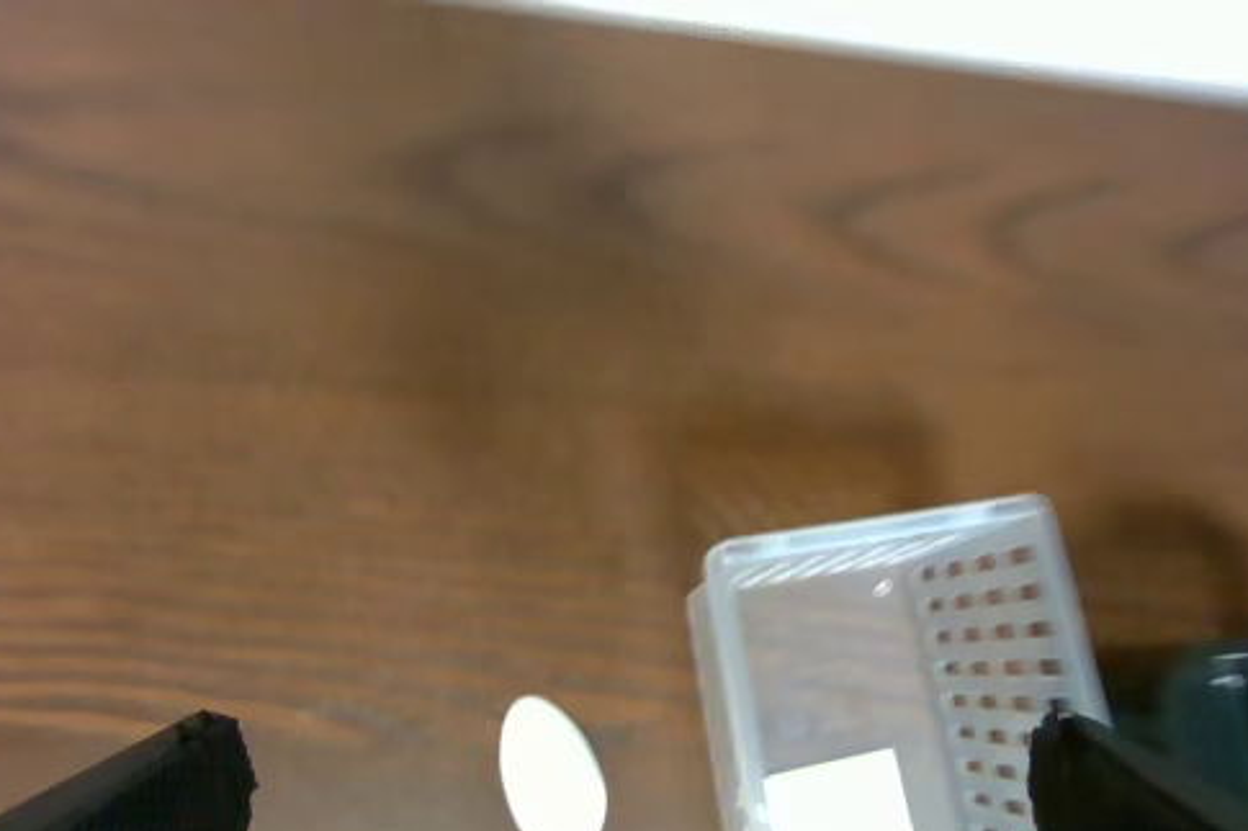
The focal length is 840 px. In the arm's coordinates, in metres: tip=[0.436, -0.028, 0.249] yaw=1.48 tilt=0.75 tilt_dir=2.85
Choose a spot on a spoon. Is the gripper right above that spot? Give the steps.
Spoon: at (554, 783)
Going straight down, the gripper lands at: (512, 714)
Offset right in the picture: about 0.017 m
Offset up in the picture: about -0.027 m
Picture right, in the arm's axes = (cos(yaw), sin(yaw)) = (cos(1.48), sin(1.48)) = (0.091, 0.996)
Picture up, in the arm's axes = (-sin(yaw), cos(yaw)) = (-0.996, 0.091)
Move = offset right * picture right + offset up * picture up = 0.017 * (0.091, 0.996) + (-0.027) * (-0.996, 0.091) = (0.028, 0.014) m
New position = tip + move = (0.436, -0.028) + (0.028, 0.014) = (0.464, -0.014) m
Length of the move = sqrt(0.028^2 + 0.014^2) = 0.031 m
Lined up (within 0.02 m)? 0.031 >= 0.02, so no
